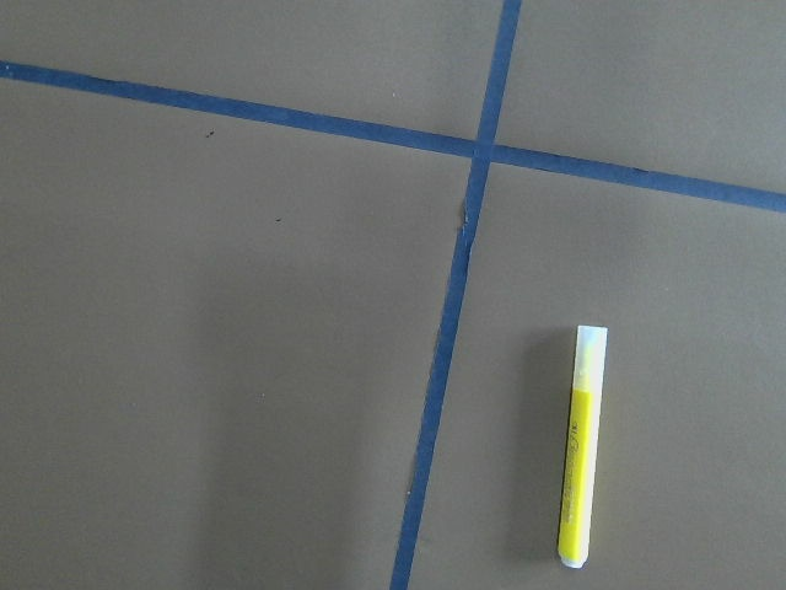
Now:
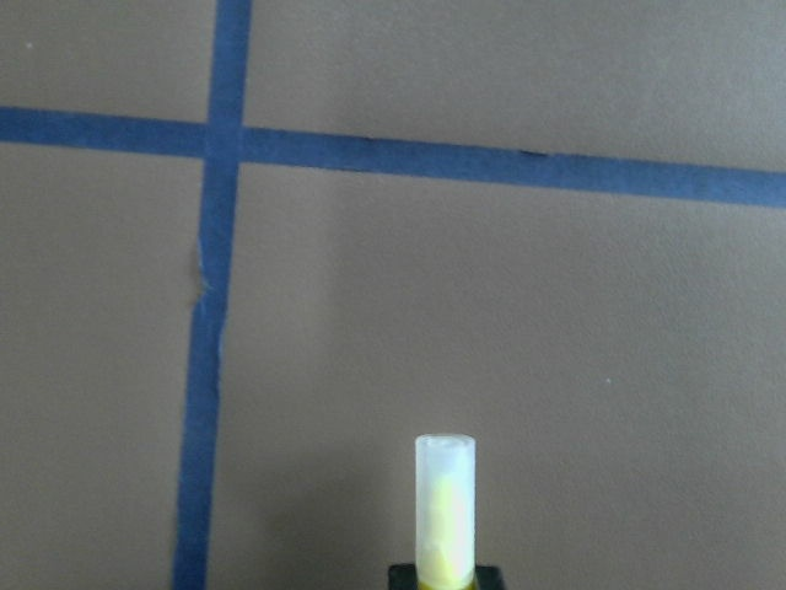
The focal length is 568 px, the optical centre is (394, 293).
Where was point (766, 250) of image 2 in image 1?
[758, 232]
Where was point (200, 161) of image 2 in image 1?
[470, 159]
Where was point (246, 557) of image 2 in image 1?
[471, 356]
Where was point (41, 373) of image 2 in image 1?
[381, 255]
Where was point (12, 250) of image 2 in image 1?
[374, 193]
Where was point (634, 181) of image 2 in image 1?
[691, 190]
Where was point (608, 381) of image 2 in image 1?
[666, 290]
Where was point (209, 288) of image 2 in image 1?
[468, 222]
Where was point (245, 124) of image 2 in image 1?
[495, 143]
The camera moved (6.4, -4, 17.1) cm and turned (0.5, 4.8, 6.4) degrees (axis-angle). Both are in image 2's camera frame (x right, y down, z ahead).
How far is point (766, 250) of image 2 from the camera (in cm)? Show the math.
Same point in image 1: (758, 232)
Lens distortion: small
With the camera's turn undone = (758, 232) rotated by (-0.5, -4.8, -6.4) degrees = (686, 204)
Disparity in x = 686 - 766 = -80 px
Pixels from centre = 686 - 394 = 292 px
Depth = (focal length * move right - pixels from centre * move ahead) / disparity = (568 * 6.4 - 292 * 17.1) / (-80) = (3635.2 - 4993.2) / (-80) = -1358 / (-80) = 17.0 cm
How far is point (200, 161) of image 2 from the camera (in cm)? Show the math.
Same point in image 1: (470, 159)
Lens distortion: small
With the camera's turn undone = (470, 159) rotated by (-0.5, -4.8, -6.4) degrees = (407, 160)
Disparity in x = 407 - 200 = 207 px
Pixels from centre = 407 - 394 = 13 px
Depth = (focal length * move right - pixels from centre * move ahead) / disparity = (568 * 6.4 - 13 * 17.1) / 207 = (3635.2 - 222.3) / 207 = 3412.9 / 207 = 16.5 cm
